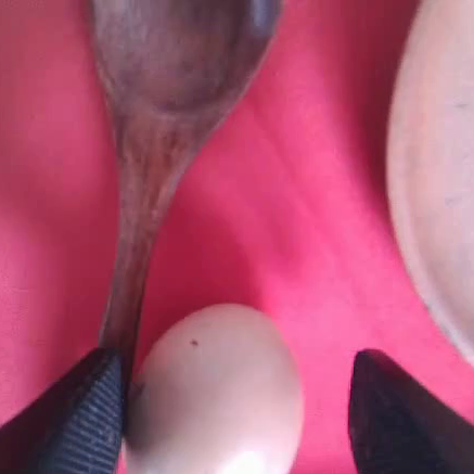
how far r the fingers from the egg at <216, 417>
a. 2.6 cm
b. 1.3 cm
b
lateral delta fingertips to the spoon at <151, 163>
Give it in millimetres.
Left: 18 mm
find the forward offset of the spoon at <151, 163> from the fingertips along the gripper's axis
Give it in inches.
0.7 in
